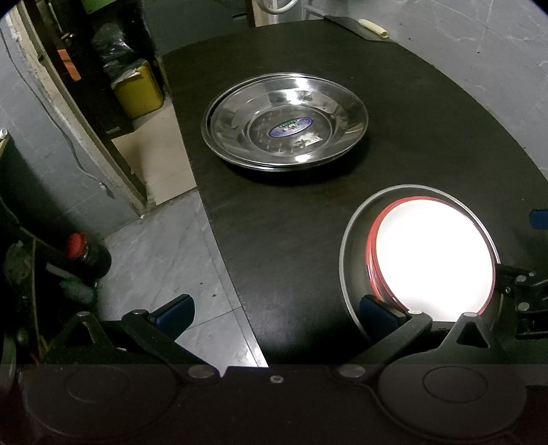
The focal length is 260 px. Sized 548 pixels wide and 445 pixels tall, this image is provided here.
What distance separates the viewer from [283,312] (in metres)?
0.188

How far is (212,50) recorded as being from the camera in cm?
39.7

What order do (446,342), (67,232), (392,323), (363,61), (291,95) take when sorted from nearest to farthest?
(446,342) → (392,323) → (291,95) → (363,61) → (67,232)

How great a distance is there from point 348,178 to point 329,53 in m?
0.300

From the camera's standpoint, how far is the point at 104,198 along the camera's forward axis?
927 mm

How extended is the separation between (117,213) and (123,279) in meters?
0.311

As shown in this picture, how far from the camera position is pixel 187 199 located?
1.176 metres

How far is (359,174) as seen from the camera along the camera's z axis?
0.789ft

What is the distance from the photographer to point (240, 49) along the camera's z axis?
38.6 centimetres

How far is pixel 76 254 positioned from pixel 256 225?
3.459 ft

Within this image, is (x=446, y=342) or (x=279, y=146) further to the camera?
(x=279, y=146)

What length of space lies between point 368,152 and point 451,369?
0.244m

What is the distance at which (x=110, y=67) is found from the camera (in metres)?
1.048

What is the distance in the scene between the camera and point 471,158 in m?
0.250

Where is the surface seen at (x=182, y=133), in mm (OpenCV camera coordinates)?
(-119, -127, 283)

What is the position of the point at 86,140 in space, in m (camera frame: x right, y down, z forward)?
(-0.688, -0.345, 0.685)

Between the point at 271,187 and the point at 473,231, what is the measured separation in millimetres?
177

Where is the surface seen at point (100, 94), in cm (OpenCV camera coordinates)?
(-107.7, -85.8, 109.4)

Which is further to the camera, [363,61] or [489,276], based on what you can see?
[363,61]

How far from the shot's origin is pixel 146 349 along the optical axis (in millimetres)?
69

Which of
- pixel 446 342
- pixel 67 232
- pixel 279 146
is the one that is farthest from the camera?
pixel 67 232

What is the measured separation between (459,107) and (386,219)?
1.099 ft

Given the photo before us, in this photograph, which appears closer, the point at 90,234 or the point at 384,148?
the point at 384,148
